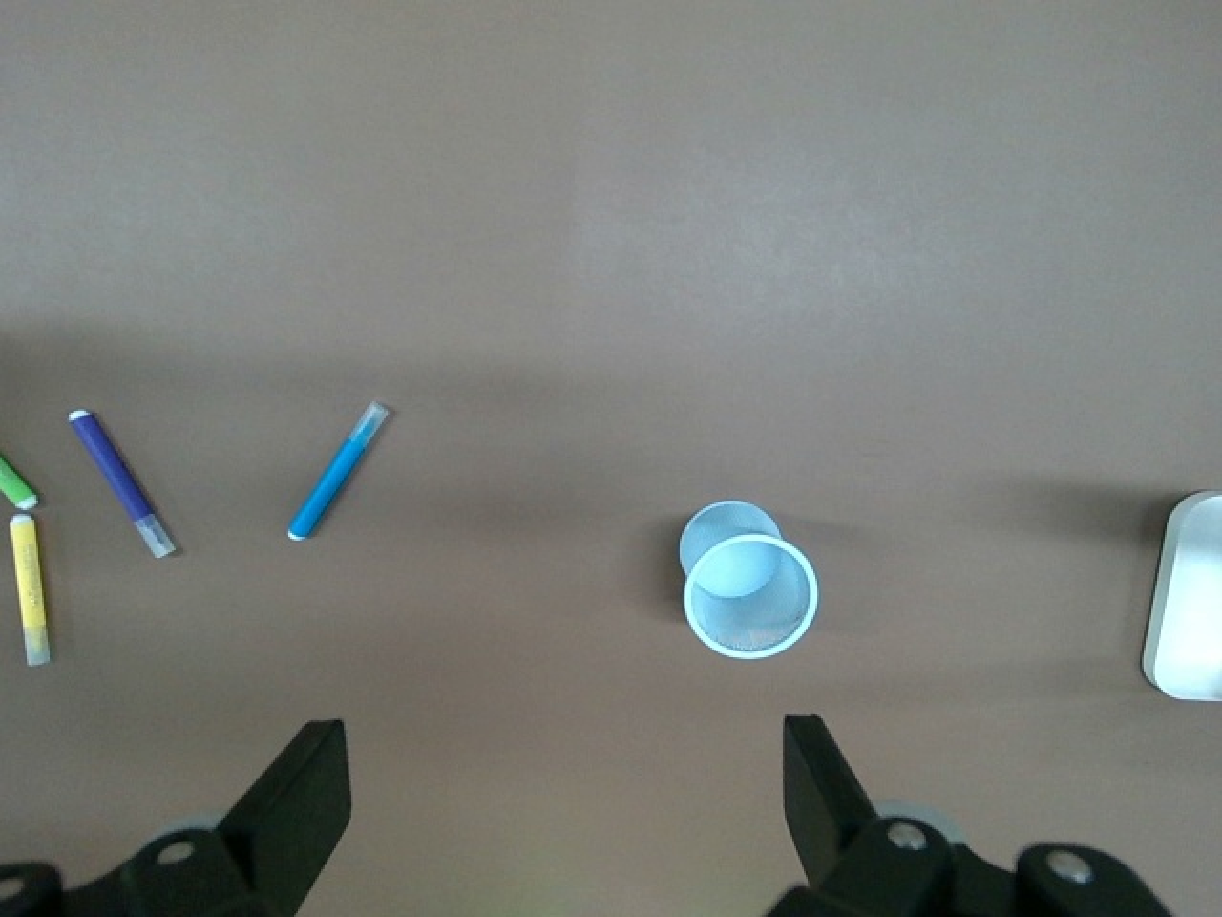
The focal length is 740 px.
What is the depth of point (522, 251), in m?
0.550
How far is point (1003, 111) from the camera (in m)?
0.514
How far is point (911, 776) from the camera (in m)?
0.626
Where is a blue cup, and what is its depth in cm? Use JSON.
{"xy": [749, 595], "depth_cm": 58.6}
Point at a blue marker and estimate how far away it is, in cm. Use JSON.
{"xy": [338, 472], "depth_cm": 57.9}
